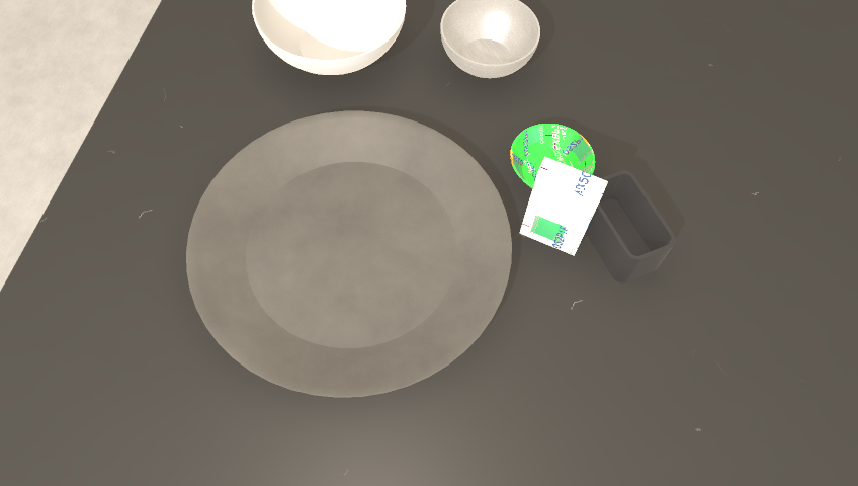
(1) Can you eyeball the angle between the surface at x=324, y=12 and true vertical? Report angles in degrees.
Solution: 51 degrees
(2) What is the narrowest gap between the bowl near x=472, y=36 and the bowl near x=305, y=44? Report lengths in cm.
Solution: 3 cm
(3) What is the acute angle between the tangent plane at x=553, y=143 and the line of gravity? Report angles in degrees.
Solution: 31 degrees
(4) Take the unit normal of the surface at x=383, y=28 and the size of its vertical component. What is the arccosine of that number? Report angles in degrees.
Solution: 46 degrees
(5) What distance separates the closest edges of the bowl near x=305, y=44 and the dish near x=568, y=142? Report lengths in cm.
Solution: 14 cm
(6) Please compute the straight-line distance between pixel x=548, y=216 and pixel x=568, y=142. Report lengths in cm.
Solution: 10 cm
